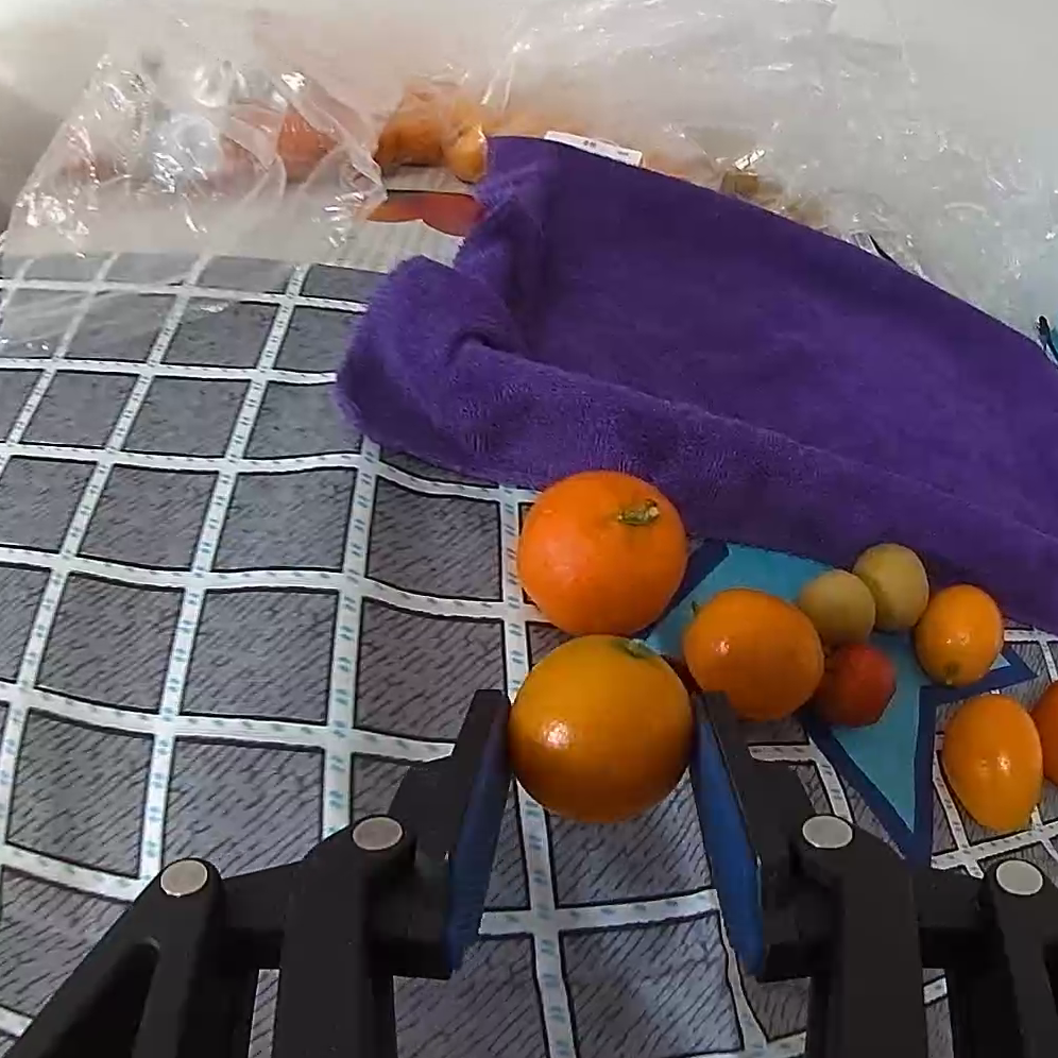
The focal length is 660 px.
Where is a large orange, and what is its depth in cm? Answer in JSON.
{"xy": [600, 556], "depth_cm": 14.8}
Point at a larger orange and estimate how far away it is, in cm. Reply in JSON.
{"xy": [748, 647], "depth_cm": 15.3}
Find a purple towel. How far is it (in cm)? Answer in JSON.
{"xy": [807, 397], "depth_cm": 26.2}
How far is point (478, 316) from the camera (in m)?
0.171
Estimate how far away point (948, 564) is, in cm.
20.3
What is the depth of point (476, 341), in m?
0.167
